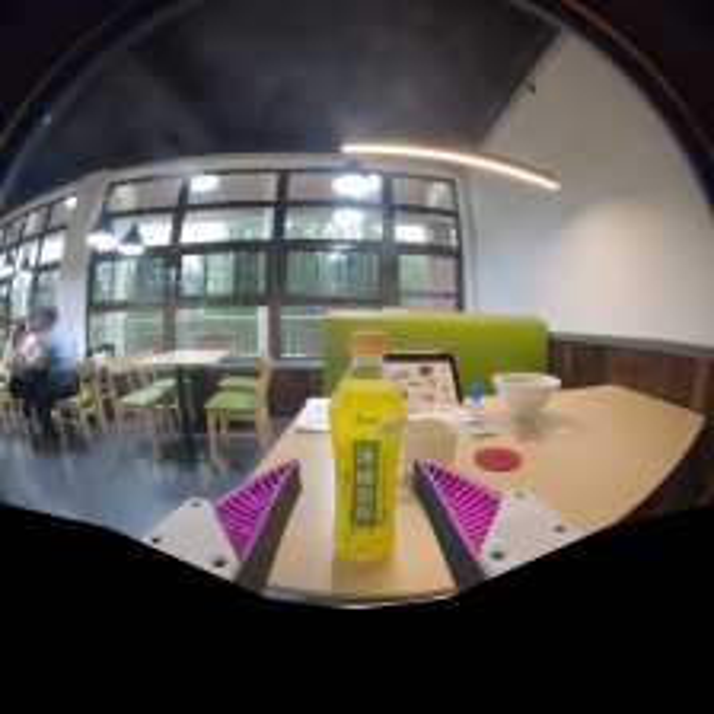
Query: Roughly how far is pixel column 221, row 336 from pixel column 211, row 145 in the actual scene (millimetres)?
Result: approx. 2438 millimetres
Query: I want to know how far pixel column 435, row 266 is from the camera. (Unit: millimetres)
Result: approx. 3292 millimetres
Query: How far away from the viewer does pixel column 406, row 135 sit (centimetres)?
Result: approx. 239.6 centimetres
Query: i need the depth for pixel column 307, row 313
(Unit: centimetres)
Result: approx. 320.1 centimetres
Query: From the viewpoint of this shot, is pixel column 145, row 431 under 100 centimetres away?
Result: no
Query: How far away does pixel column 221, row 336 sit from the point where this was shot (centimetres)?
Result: approx. 304.9 centimetres
